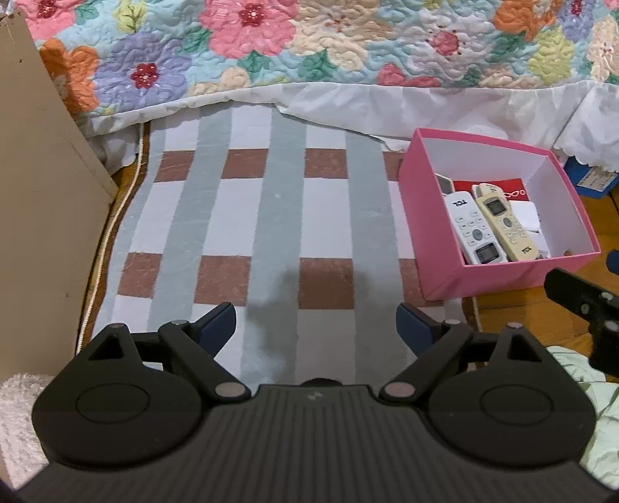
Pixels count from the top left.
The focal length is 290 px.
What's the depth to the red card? ~42.4 centimeters
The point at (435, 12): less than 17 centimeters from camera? No
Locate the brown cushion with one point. Can't see any brown cushion
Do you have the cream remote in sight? Yes
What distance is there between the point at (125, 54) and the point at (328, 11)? ~31.3 centimeters
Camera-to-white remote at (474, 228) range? ~33.5 centimeters
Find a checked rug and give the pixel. (271, 217)
